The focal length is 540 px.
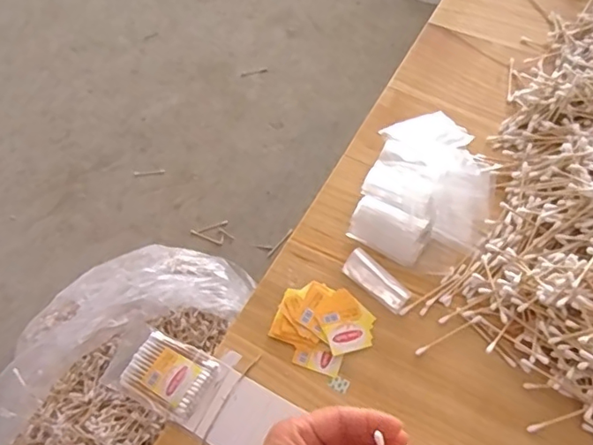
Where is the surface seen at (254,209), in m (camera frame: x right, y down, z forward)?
(-0.088, -0.027, 1.137)

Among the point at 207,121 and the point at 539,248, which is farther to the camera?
the point at 207,121

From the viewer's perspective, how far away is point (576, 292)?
44.5 centimetres

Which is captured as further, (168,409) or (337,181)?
(337,181)

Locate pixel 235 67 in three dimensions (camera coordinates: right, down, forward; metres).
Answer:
(-0.151, -0.382, 1.340)

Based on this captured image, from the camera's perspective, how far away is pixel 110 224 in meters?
1.133

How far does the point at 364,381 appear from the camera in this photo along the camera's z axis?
1.529 ft

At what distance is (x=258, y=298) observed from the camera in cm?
50.9

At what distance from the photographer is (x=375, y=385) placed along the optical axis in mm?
464

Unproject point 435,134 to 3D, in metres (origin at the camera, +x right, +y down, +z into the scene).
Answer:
(0.144, -0.091, 0.563)

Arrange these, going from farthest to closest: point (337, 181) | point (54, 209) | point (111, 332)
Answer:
point (54, 209)
point (111, 332)
point (337, 181)

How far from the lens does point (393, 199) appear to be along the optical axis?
0.520 m

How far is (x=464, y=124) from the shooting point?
0.598 metres

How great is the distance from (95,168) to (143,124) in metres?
0.151

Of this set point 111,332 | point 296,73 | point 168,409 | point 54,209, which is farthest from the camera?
point 296,73

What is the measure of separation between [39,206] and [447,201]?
3.220 feet

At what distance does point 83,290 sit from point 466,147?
26.88 inches

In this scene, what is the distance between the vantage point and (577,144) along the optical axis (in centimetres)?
53.6

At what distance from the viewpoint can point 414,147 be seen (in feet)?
1.792

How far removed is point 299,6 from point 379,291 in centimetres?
117.1

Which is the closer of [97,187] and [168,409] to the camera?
[168,409]

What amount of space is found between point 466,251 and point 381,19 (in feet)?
3.386

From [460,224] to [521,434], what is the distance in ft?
0.622
